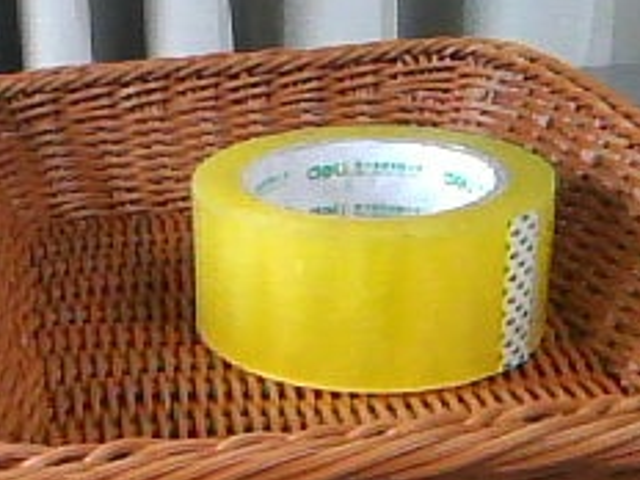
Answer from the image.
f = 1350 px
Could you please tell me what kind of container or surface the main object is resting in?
It is resting in a brown woven wicker basket.
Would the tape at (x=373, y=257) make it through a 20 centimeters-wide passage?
yes
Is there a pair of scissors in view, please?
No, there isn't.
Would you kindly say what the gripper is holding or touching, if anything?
No gripper is visible in the photo, and nothing is seen being held.
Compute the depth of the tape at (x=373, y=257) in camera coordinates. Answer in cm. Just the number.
37.9
